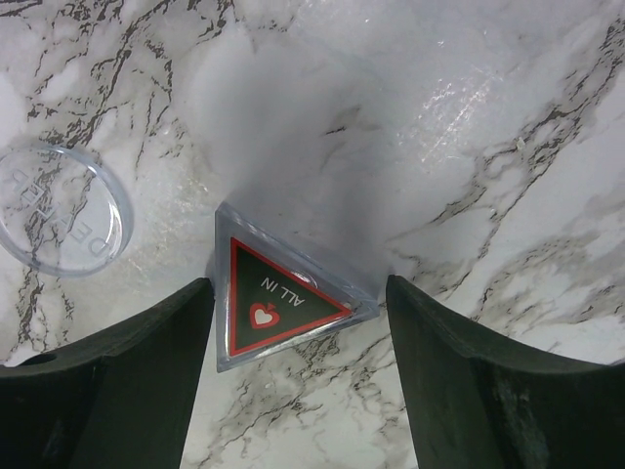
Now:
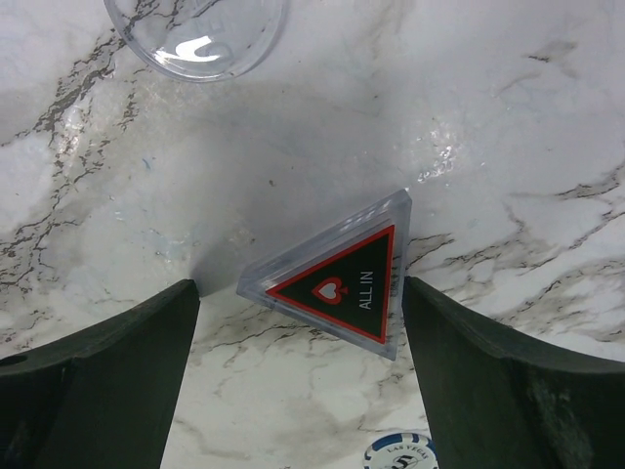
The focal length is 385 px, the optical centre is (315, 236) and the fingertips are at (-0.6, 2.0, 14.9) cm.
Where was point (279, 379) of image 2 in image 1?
[292, 454]
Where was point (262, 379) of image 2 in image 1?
[278, 458]
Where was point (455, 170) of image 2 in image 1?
[326, 243]
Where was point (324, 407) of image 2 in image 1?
[346, 465]
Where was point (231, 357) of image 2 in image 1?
[243, 448]
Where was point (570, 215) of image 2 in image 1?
[458, 231]
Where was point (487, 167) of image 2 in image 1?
[353, 230]
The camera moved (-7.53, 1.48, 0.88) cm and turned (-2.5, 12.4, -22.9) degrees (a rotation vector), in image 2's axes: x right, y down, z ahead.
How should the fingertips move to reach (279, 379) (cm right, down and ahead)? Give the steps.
Same point in image 1: (292, 454)
Lens distortion: small
Corrected for the turn = (292, 454) rotated by (2.5, -12.4, 22.9) degrees = (125, 401)
Shift in x = 125 - 279 = -154 px
Pixels from centre = 125 - 315 = -190 px
Depth = (focal length × move right - pixels from centre × move ahead) / shift = (385 × (-7.53) - (-190) × 0.88) / (-154) = (-2899.05 - (-167.2)) / (-154) = -2731.85 / (-154) = 17.7 cm
Right of the camera = (x - centre x) × depth / focal length = (279 - 315) × 17.7 / 385 = -1.7 cm
Down from the camera = (y - centre y) × depth / focal length = (379 - 236) × 17.7 / 385 = 6.6 cm
Offset = (right, down, depth) - fingertips = (-1.7, 6.6, 17.7) - (-0.6, 2.0, 14.9) = (-1.1, 4.6, 2.8) cm
Between the fingers? no
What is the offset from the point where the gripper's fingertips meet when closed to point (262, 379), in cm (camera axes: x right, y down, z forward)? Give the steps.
Same point in image 1: (278, 458)
Lens distortion: small
Corrected for the turn = (278, 458) rotated by (2.5, -12.4, 22.9) degrees = (109, 401)
Shift in x = 109 - 262 = -153 px
Pixels from centre = 109 - 315 = -206 px
Depth = (focal length × move right - pixels from centre × move ahead) / shift = (385 × (-7.53) - (-206) × 0.88) / (-153) = (-2899.05 - (-181.28)) / (-153) = -2717.77 / (-153) = 17.8 cm
Right of the camera = (x - centre x) × depth / focal length = (262 - 315) × 17.8 / 385 = -2.5 cm
Down from the camera = (y - centre y) × depth / focal length = (379 - 236) × 17.8 / 385 = 6.6 cm
Offset = (right, down, depth) - fingertips = (-2.5, 6.6, 17.8) - (-0.6, 2.0, 14.9) = (-1.9, 4.6, 2.9) cm
Between the fingers? no
